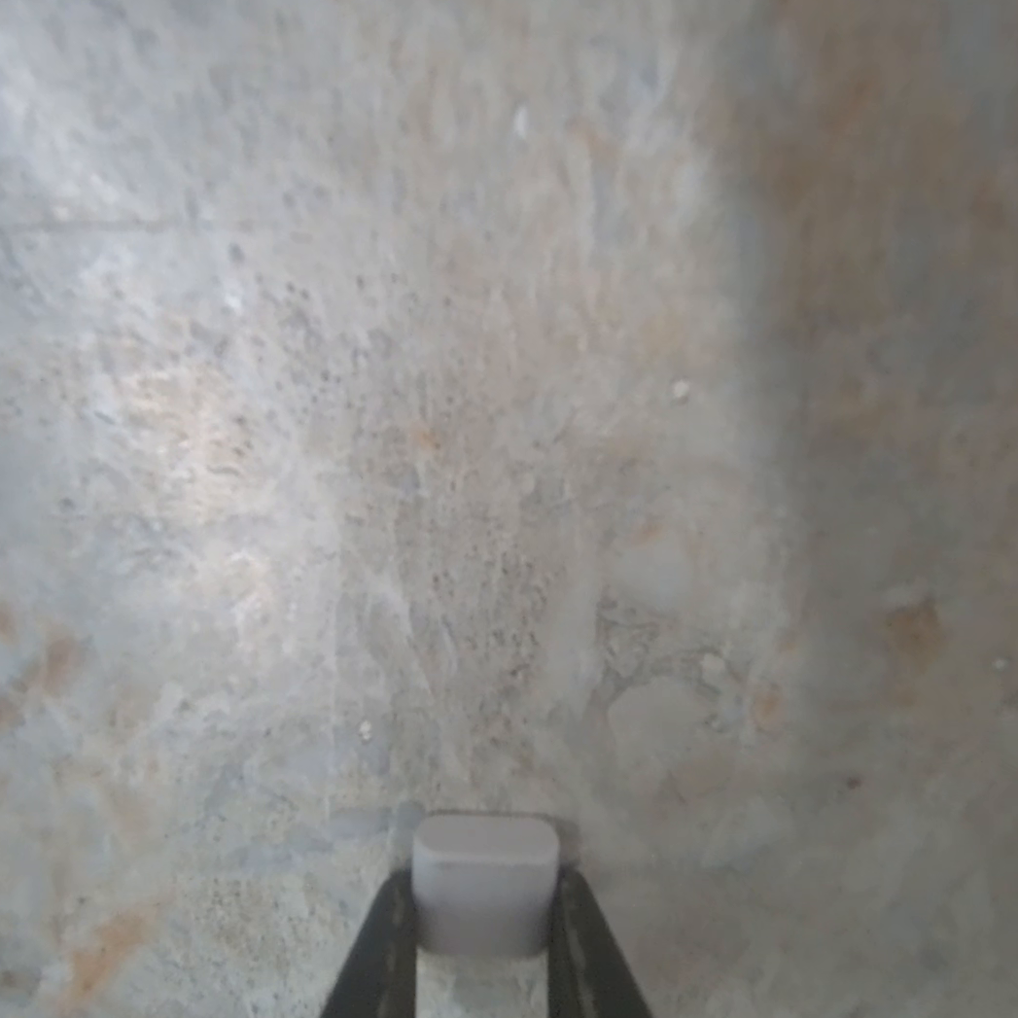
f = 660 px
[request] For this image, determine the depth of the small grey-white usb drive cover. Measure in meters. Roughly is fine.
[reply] ~0.09 metres
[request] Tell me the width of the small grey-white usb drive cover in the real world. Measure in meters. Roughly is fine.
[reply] ~0.02 metres
